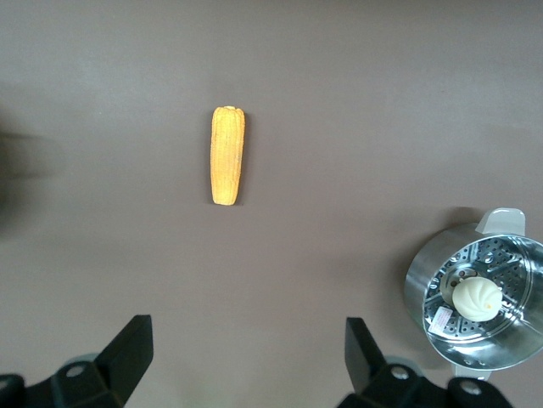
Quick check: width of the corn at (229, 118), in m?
Roughly 0.047 meters

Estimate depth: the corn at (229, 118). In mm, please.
Roughly 500 millimeters

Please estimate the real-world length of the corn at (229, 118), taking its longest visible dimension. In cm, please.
Roughly 15.3 centimeters

